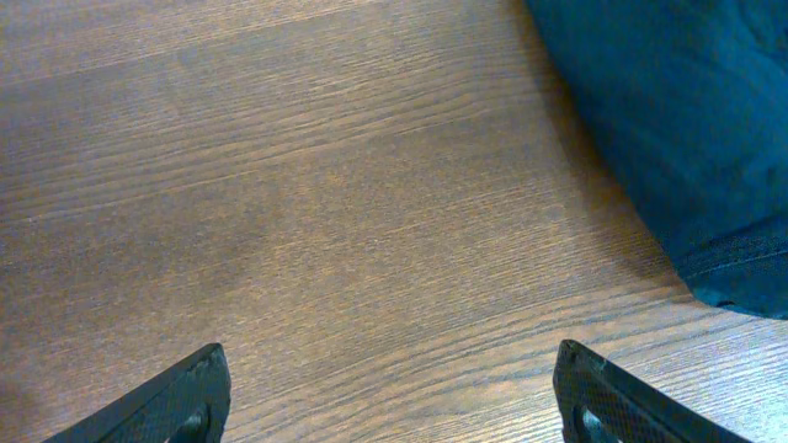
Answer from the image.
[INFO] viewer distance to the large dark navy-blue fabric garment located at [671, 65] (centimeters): 20.6
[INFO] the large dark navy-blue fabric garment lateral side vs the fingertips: right
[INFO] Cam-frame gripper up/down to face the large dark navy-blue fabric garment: up
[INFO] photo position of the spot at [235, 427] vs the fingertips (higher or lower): lower
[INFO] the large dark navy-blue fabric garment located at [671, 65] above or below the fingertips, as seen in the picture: above
